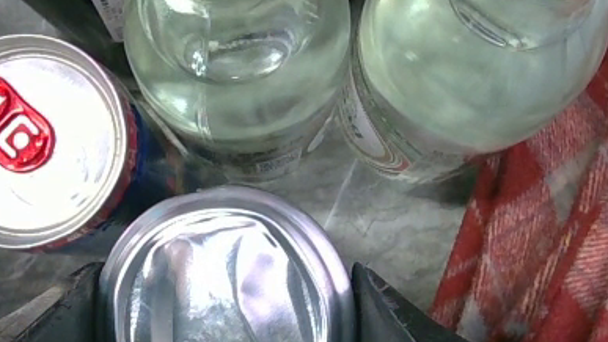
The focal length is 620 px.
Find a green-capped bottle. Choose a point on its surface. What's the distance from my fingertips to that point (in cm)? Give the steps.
Where the fingertips would meet: at (227, 282), depth ≈ 14.9 cm
Green-capped bottle: at (234, 5), depth ≈ 13.1 cm
Ahead = object depth - fingertip depth = 13.1 - 14.9 = -1.8 cm
Right of the fingertips ≈ 0.2 cm
Down from the fingertips ≈ -6.1 cm
Straight-line distance = sqrt(ahead^2 + right^2 + down^2) = sqrt((-1.8)^2 + 0.2^2 + (-6.1)^2) = 6.4 cm
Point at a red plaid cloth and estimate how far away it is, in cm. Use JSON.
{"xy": [594, 264], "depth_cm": 22.5}
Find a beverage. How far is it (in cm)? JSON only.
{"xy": [36, 160], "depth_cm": 14.5}
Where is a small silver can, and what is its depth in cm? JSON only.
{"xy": [228, 311], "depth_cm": 12.0}
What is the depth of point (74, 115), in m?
0.146
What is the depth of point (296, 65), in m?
0.157
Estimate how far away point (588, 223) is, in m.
0.231
